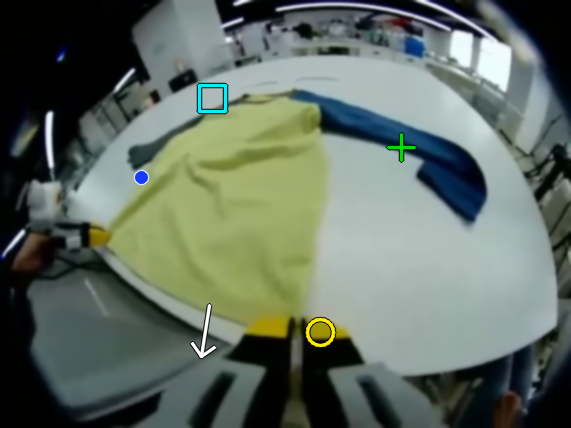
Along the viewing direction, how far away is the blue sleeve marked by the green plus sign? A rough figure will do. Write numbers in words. seven inches
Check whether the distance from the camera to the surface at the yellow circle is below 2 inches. no
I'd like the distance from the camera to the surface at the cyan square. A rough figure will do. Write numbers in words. eighteen inches
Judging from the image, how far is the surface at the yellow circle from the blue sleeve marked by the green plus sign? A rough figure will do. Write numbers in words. nine inches
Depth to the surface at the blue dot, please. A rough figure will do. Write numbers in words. eleven inches
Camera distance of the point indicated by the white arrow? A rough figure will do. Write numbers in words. four inches
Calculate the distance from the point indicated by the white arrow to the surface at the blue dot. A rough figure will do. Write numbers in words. fourteen inches
